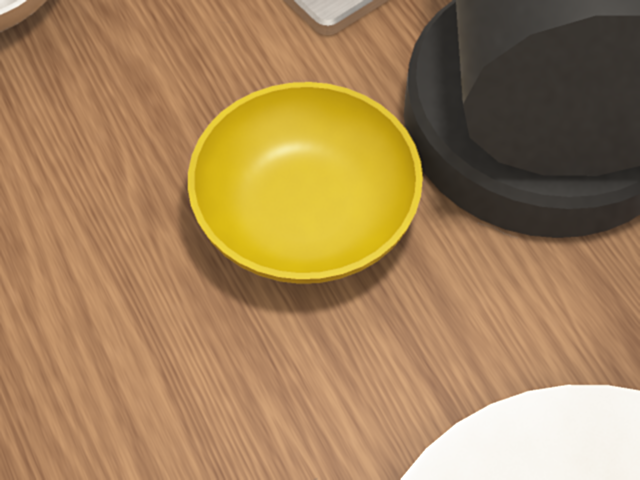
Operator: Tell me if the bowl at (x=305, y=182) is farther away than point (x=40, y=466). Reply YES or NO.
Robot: YES.
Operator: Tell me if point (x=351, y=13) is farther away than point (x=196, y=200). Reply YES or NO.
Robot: YES.
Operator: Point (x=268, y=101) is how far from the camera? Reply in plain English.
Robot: I'd estimate 20.2 in.
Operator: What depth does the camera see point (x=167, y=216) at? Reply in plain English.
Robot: It's roughly 20.0 in from the lens.
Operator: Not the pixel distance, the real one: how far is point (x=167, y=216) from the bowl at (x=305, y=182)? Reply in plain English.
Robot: ~2.8 in
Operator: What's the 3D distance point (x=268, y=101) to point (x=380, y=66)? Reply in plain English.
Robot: Around 3.0 in, point to point.
